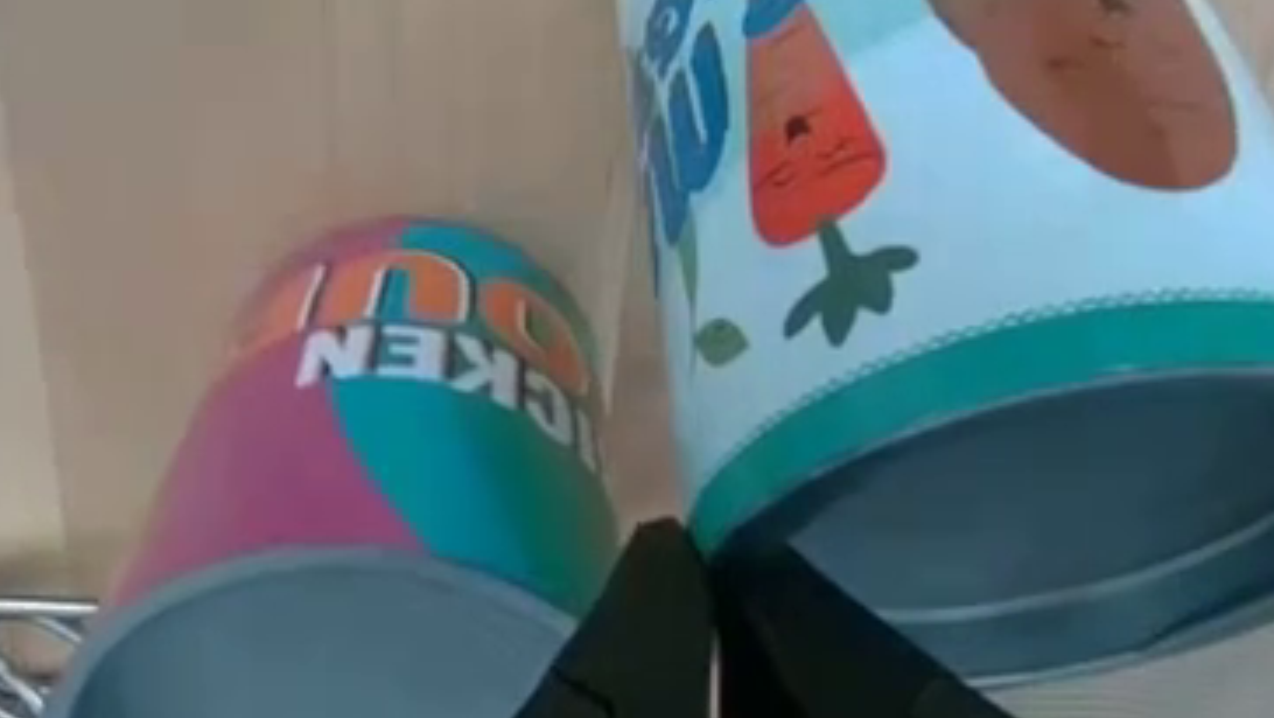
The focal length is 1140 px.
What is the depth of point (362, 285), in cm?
15.4
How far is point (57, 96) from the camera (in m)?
0.163
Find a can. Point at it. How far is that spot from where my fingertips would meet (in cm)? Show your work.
Where the fingertips would meet: pixel (691, 591), depth ≈ 10.9 cm
Can: pixel (1048, 394), depth ≈ 7.9 cm
Ahead = object depth - fingertip depth = 7.9 - 10.9 = -3.0 cm
Right of the fingertips ≈ 2.2 cm
Down from the fingertips ≈ -1.9 cm
Straight-line distance = √(ahead² + right² + down²) = √((-3.0)² + 2.2² + (-1.9)²) = 4.2 cm
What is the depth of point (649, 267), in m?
0.183
